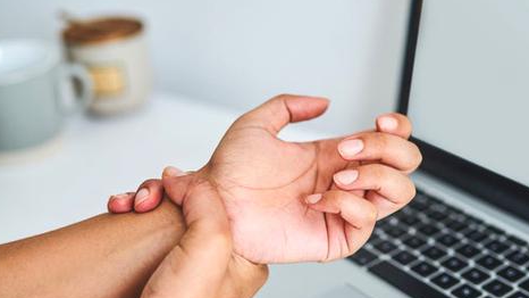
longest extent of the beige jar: 0.087 metres
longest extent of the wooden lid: 0.073 metres
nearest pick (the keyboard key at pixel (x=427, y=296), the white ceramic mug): the keyboard key
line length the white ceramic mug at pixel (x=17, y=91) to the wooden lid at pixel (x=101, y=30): 0.112 metres
